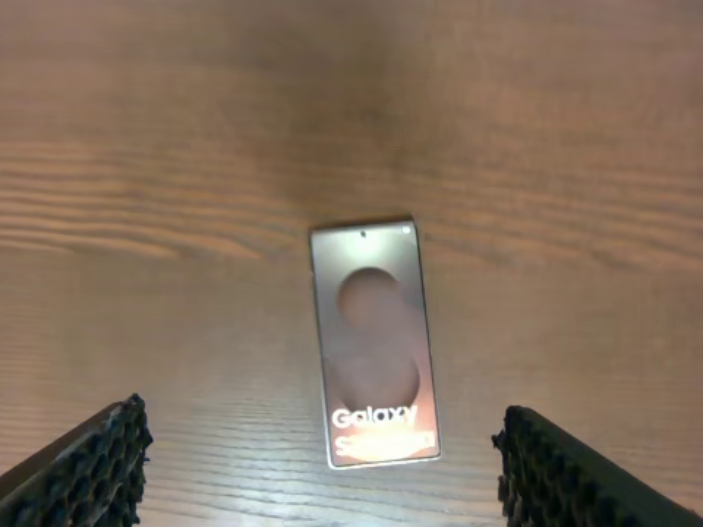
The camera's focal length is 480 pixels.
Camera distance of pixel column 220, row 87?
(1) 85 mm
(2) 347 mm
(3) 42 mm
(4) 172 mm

(2)

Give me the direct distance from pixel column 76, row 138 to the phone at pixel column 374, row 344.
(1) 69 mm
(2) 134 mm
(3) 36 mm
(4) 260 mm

(4)

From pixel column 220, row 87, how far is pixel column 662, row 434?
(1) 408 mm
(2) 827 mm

(1)

